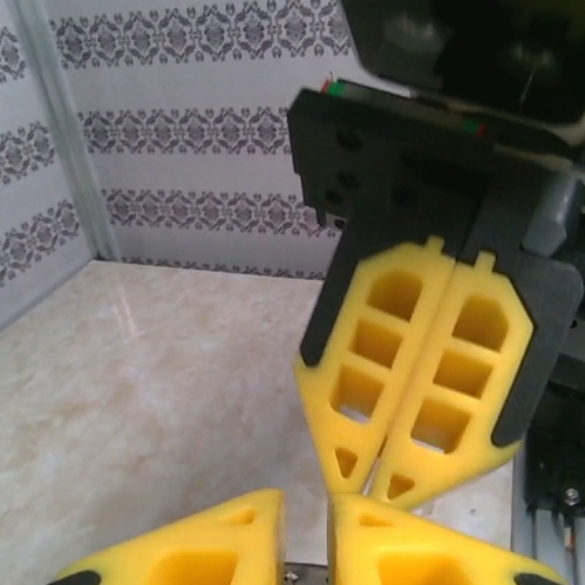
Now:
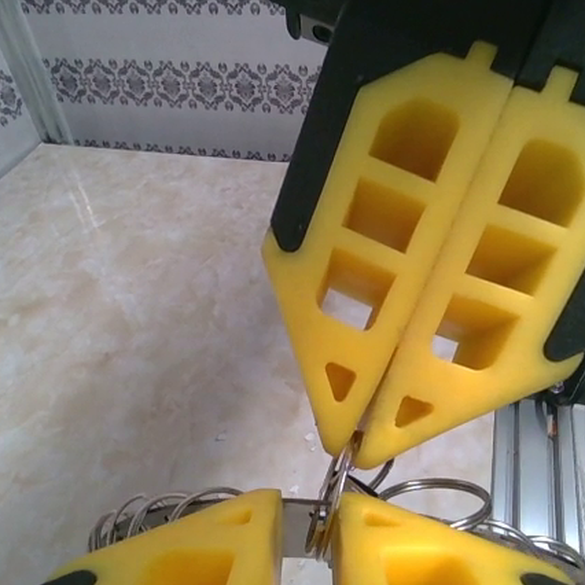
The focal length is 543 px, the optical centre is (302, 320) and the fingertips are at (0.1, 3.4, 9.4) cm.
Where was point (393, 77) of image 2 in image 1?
[379, 256]
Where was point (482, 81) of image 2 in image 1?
[436, 259]
